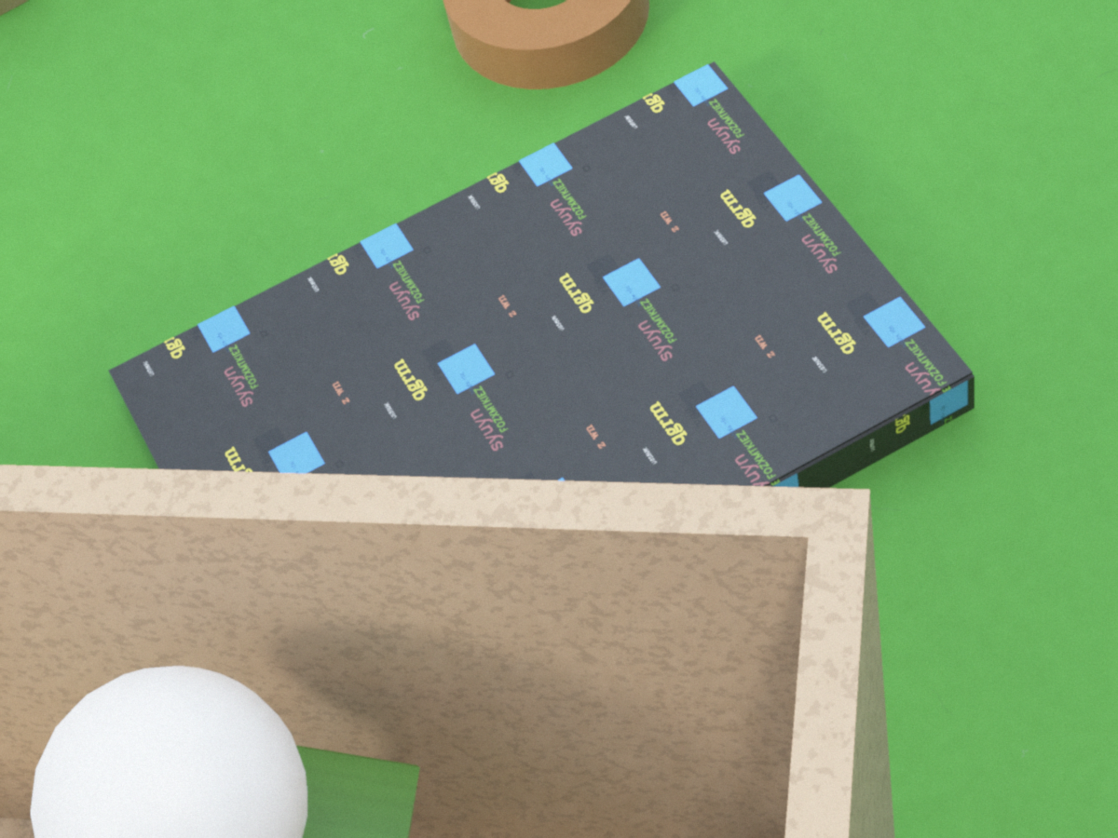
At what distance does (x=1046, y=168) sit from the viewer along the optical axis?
0.68 m

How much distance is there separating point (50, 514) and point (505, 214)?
10.04 inches

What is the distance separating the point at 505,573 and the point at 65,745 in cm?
9.5

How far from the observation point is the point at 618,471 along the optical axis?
62.4 centimetres

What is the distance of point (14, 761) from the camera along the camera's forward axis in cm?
57.4

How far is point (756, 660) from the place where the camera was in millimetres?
473

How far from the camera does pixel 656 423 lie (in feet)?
2.07

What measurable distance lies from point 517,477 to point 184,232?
0.16m

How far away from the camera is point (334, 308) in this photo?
672 millimetres

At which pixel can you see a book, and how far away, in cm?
[576, 328], 65.4 cm

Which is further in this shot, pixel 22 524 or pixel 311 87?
pixel 311 87

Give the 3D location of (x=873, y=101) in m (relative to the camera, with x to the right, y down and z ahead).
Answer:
(0.100, -0.102, 0.708)

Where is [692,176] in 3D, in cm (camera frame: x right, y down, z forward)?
(4.1, -7.4, 68.0)

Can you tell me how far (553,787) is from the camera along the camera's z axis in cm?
54.3

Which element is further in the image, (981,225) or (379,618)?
(981,225)

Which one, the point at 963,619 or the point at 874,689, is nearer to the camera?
the point at 874,689

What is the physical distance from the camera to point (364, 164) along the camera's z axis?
28.59 inches

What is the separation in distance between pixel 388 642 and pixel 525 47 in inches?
11.30
